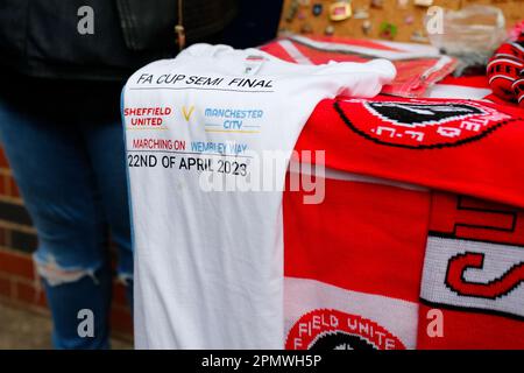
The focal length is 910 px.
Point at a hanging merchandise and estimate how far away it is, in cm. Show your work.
Location: (202, 201)
Edge pixels: (181, 347), (255, 49)
Span in the image = √((255 − 181)² + (347 − 49)²) = 307 px
Physical span ≈ 58.0 cm
Distance = focal length × physical span ÷ span in the image = 910 × 58.0 ÷ 307 = 171.9 cm
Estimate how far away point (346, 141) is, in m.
1.62
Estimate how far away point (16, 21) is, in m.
1.87
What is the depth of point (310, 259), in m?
1.71
